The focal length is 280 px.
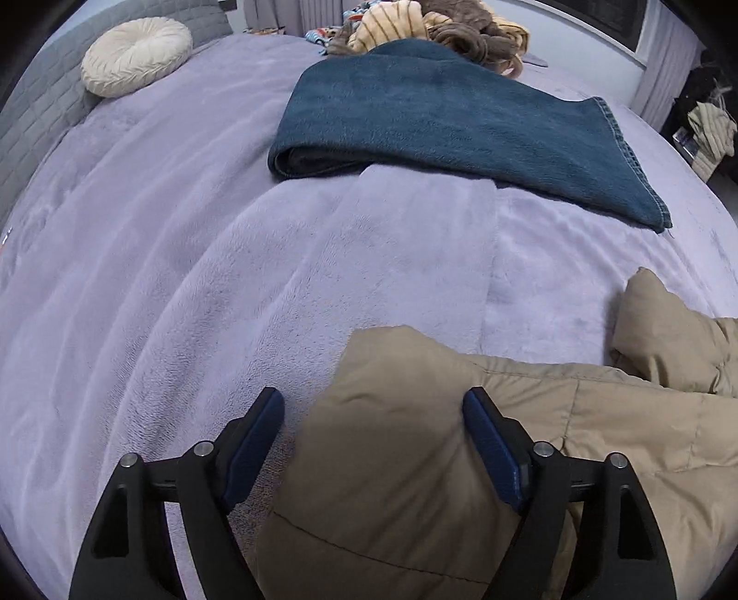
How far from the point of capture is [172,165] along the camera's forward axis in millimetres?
191

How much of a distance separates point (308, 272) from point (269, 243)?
0.109ft

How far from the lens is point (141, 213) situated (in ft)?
0.540

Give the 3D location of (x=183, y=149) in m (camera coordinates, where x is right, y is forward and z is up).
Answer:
(-0.186, 0.202, 0.164)

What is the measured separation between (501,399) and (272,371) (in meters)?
0.103

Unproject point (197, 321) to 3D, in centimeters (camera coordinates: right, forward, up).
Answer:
(-8.7, 12.5, -0.3)

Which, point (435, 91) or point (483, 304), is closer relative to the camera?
point (483, 304)

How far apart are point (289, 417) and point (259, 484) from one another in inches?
1.34

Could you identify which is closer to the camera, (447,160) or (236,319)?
(236,319)

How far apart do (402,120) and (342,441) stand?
23.3 centimetres

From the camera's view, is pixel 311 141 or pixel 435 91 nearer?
pixel 311 141

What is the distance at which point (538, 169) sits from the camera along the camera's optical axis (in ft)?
0.631

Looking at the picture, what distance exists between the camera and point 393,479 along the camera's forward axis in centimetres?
9.3

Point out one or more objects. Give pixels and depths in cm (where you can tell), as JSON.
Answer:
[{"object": "grey headboard", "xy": [36, 116]}, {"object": "lavender plush bed cover", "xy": [229, 277], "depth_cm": 13.9}, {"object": "cream round cushion", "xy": [139, 56]}, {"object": "tan quilted puffy jacket", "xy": [415, 460], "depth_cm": 9.6}]

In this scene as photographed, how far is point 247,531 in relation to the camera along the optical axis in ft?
0.288

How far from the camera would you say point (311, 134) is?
0.610ft

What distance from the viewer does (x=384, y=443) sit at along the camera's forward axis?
98 mm

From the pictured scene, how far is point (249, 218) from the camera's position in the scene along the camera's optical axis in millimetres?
159
